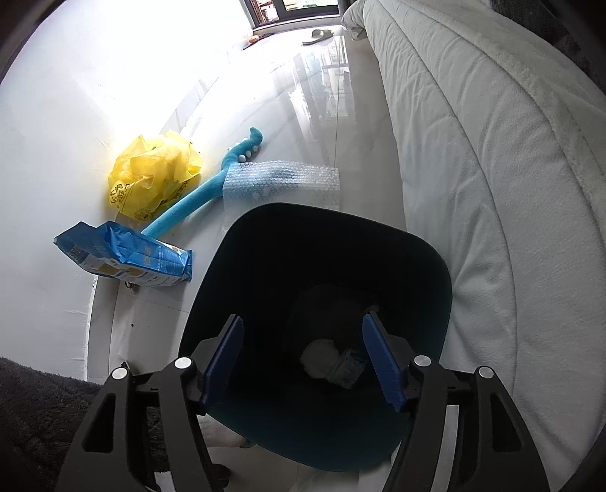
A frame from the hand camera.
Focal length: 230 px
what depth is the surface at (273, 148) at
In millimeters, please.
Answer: approximately 643 millimeters
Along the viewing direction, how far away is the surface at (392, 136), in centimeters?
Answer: approximately 56.9 centimeters
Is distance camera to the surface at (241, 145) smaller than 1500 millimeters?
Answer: yes
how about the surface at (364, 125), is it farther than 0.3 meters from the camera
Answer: yes
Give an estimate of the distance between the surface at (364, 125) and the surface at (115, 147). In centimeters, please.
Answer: approximately 84.4 centimeters
